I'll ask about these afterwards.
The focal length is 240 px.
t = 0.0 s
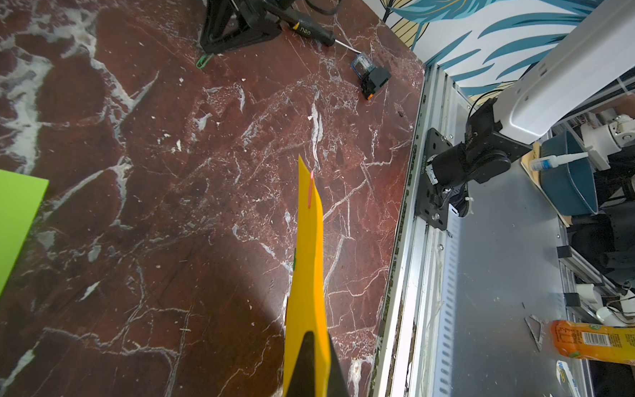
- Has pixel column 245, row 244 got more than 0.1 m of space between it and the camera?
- yes
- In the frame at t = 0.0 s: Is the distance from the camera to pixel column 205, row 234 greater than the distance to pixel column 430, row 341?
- no
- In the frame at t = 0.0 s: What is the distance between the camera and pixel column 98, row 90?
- around 0.235 m
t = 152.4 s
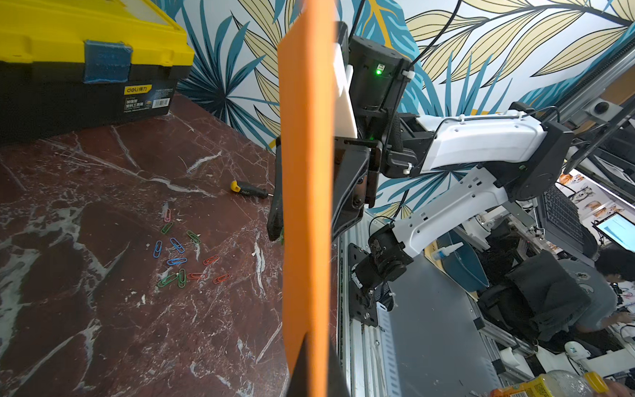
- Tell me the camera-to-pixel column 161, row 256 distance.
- around 0.356 m
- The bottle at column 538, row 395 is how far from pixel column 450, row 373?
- around 0.162 m
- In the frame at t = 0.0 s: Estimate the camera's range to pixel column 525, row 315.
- around 0.479 m
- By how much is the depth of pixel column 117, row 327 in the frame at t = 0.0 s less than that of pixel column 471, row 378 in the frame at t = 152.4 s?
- 0.382 m
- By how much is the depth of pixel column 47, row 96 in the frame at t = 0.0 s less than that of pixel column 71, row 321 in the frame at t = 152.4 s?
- 0.043 m
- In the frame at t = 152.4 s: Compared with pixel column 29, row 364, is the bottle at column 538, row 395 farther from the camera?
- yes
